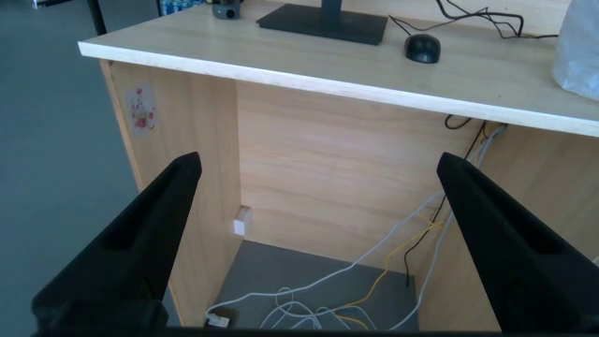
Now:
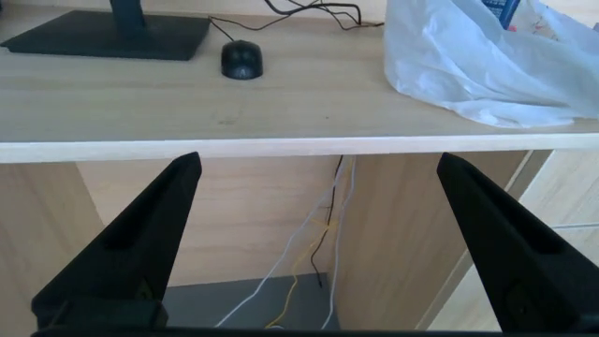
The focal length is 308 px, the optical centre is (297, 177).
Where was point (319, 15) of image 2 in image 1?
[480, 24]
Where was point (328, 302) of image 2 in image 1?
[412, 303]
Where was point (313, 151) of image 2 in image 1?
[487, 116]
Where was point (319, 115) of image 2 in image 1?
[492, 93]
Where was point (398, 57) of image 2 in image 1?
[570, 59]
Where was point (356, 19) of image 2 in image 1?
[516, 30]
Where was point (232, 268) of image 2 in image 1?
[328, 244]
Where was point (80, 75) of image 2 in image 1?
[309, 45]
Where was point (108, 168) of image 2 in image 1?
[260, 131]
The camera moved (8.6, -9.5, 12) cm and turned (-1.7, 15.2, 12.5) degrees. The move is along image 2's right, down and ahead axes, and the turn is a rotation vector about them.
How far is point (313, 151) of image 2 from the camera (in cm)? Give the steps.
Same point in image 1: (487, 116)
Lens distortion: small
Corrected for the turn = (487, 116) rotated by (1.7, -15.2, -12.5) degrees = (373, 86)
Parallax in y = 86 - 151 = -65 px
Pixels from centre = 86 - 177 = -91 px
Depth = (focal length · move down - pixels from centre · move ahead) / parallax = (308 · (-9.5) - (-91) · 12) / (-65) = (-2926 - (-1092)) / (-65) = -1834 / (-65) = 28.2 cm
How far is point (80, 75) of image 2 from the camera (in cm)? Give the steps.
Same point in image 1: (309, 45)
Lens distortion: small
Corrected for the turn = (309, 45) rotated by (1.7, -15.2, -12.5) degrees = (194, 38)
Parallax in x = 194 - 80 = 114 px
Pixels from centre = 194 - 297 = -103 px
Depth = (focal length · move right - pixels from centre · move ahead) / parallax = (308 · 8.6 - (-103) · 12) / 114 = (2648.8 - (-1236)) / 114 = 3884.8 / 114 = 34.1 cm
